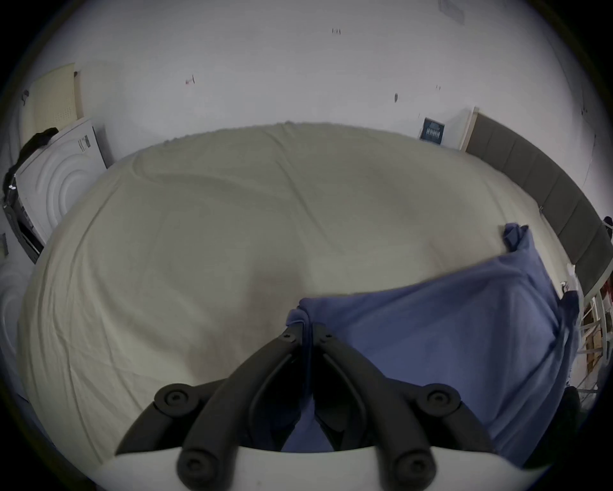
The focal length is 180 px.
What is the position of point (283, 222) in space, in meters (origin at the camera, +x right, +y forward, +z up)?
(-0.027, 0.205, 0.027)

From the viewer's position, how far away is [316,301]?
5.67 inches

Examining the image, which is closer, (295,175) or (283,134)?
(295,175)

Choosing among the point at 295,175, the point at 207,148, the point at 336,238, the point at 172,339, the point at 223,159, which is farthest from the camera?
the point at 207,148

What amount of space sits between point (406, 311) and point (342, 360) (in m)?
0.109

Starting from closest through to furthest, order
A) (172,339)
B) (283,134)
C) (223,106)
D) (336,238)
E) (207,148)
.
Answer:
1. (172,339)
2. (336,238)
3. (207,148)
4. (283,134)
5. (223,106)

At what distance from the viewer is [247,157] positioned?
34.3 cm

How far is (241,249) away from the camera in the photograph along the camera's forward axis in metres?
0.176

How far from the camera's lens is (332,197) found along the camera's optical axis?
0.245 meters

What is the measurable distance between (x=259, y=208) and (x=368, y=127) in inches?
33.98

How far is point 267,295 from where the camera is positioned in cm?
14.7

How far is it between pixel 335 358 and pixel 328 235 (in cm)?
13.9

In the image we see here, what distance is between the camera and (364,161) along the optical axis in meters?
0.355

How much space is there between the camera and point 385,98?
65.0 centimetres

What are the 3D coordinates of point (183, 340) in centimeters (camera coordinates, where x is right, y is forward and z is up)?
(-10.0, 11.3, -7.7)

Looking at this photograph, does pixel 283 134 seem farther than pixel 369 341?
Yes

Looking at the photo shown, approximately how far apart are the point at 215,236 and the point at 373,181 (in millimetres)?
261

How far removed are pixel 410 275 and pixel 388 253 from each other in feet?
0.110

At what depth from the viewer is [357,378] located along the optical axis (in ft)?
0.182

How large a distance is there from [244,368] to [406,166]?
1.551 feet

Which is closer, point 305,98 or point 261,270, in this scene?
point 261,270

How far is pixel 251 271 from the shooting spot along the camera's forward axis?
0.160m

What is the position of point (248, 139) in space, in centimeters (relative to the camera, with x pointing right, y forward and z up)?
(-16.7, 44.5, 30.5)
